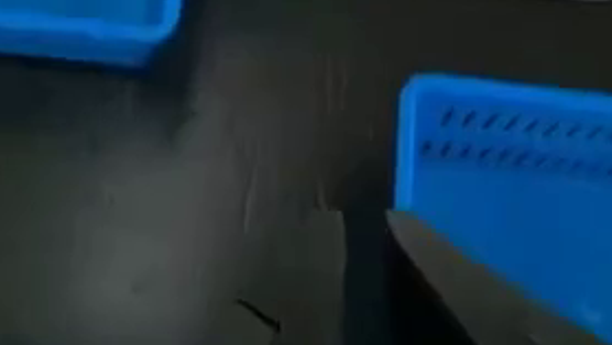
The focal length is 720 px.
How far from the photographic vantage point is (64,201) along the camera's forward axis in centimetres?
25.0

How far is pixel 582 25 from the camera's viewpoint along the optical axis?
29.2 centimetres

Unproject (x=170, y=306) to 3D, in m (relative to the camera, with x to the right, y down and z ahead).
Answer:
(-0.046, 0.045, 0.246)

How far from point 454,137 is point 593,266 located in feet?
0.24

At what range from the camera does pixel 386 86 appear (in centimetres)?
27.5

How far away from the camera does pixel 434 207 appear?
264 millimetres

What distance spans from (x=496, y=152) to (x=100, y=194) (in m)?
0.14

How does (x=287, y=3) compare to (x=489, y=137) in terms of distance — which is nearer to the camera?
(x=489, y=137)

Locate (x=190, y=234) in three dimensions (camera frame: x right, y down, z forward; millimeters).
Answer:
(-40, 21, 253)

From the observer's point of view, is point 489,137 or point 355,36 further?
point 355,36

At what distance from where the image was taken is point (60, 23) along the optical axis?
0.694ft

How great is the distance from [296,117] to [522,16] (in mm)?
104

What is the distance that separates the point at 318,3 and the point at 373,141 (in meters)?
0.06

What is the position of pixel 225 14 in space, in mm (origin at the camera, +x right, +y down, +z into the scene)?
(-31, -61, 273)

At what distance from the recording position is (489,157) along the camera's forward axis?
0.859 feet

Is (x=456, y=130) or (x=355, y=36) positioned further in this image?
(x=355, y=36)

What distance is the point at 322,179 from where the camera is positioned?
0.26 metres

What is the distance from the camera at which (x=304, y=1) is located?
279mm

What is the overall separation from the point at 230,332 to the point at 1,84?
0.22 m

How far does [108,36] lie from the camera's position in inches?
8.44

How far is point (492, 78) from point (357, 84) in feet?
0.18
